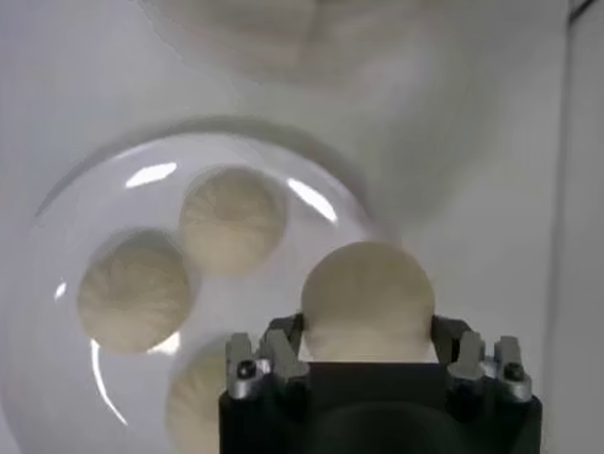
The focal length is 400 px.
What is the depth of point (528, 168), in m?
0.460
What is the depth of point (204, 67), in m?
0.390
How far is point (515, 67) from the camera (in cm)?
46.6
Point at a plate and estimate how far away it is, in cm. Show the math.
Pixel: (80, 392)
Endpoints: (10, 426), (281, 148)
Size in pixels = sqrt((281 - 10)^2 + (426 - 148)^2) = 388 px
Physical size: about 33.7 cm
Distance from the camera = focal length * physical size / size in pixels = 400 * 33.7 / 388 = 34.7 cm
